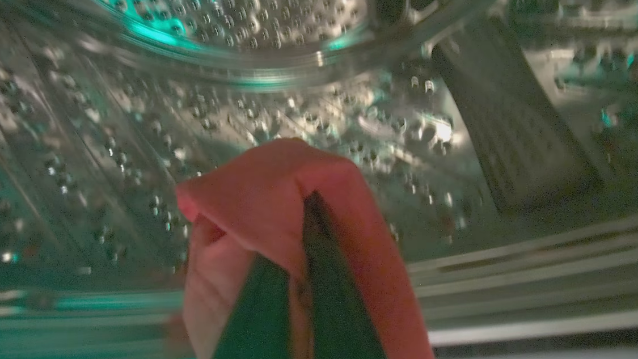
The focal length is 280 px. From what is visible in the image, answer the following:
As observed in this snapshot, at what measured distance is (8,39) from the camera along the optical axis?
18.9 centimetres

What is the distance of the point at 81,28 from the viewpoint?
0.228 m

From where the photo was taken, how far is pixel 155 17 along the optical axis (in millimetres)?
246

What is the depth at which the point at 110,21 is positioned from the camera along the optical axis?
0.783 ft

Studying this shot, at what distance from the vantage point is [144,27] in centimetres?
25.3

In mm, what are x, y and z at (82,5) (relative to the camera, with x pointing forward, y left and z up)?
(220, 209, 154)

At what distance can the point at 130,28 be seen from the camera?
0.817 feet

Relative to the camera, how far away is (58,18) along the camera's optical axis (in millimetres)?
214

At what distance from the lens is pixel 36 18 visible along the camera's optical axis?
203mm

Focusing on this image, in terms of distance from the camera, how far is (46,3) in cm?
20.5
